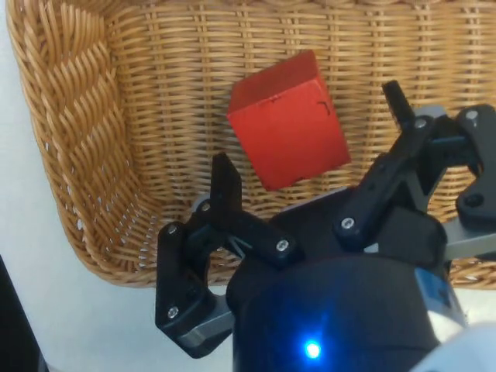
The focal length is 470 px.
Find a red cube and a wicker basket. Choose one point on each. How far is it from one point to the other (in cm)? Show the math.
Red cube: at (289, 131), depth ≈ 23.8 cm
Wicker basket: at (74, 155), depth ≈ 26.0 cm
Offset in the image plane ≈ 11.7 cm
Depth offset = 26.0 - 23.8 = 2.2 cm
Distance = sqrt(offset in the image plane^2 + depth offset^2) = sqrt(11.7^2 + 2.2^2) = 11.9 cm
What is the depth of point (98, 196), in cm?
28.6
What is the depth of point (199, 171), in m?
0.311
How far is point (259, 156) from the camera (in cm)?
24.9
